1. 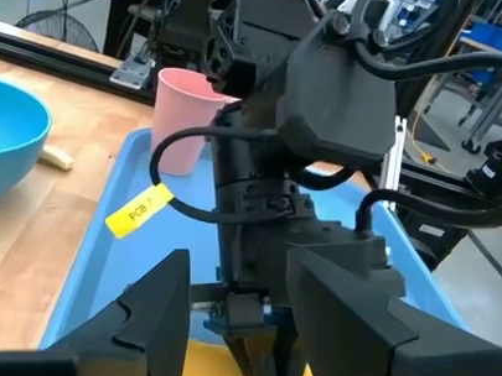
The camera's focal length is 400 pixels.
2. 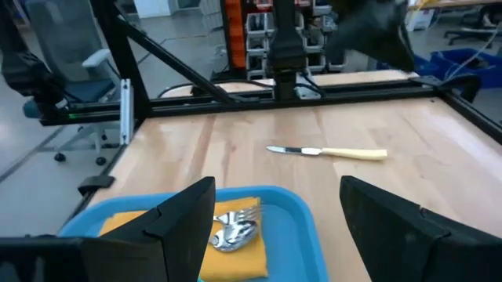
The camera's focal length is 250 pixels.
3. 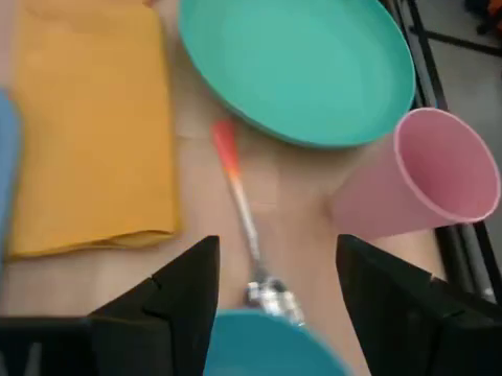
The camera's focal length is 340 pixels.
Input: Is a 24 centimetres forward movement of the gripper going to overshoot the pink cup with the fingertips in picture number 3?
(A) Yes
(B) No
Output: A
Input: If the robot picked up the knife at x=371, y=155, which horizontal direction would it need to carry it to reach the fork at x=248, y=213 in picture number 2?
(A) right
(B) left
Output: B
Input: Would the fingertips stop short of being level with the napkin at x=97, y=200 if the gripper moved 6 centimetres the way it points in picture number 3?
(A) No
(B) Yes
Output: B
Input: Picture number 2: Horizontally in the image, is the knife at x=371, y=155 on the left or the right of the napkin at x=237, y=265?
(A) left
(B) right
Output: B
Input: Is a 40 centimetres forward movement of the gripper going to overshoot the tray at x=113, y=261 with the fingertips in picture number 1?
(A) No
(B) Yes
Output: B
